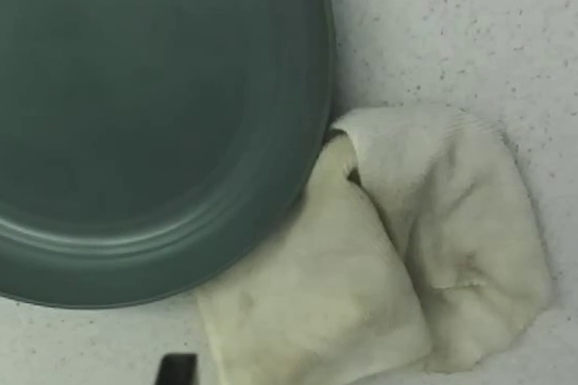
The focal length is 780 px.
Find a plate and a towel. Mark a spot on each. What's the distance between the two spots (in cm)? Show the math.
Plate: at (54, 52), depth ≈ 36.7 cm
Towel: at (394, 281), depth ≈ 37.3 cm
Difference across the image ≈ 19.4 cm
Depth difference = 37.3 - 36.7 = 0.6 cm
Distance = √(difference across the image² + depth difference²) = √(19.4² + 0.6²) = 19.4 cm
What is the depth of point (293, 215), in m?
0.376
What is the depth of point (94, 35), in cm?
36.2
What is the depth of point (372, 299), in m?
0.375
